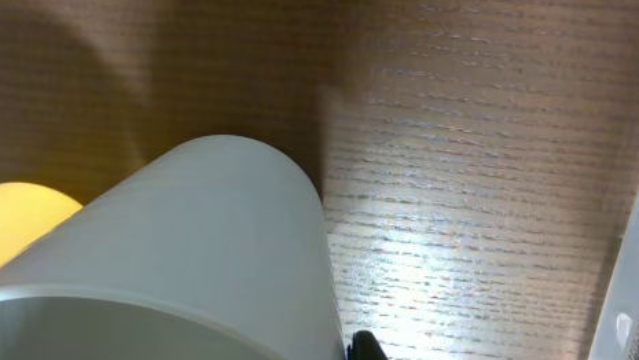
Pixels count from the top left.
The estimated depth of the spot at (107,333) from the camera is 10.9 centimetres.
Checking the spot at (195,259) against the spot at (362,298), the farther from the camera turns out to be the spot at (362,298).
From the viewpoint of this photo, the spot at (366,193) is 14.2 centimetres away.
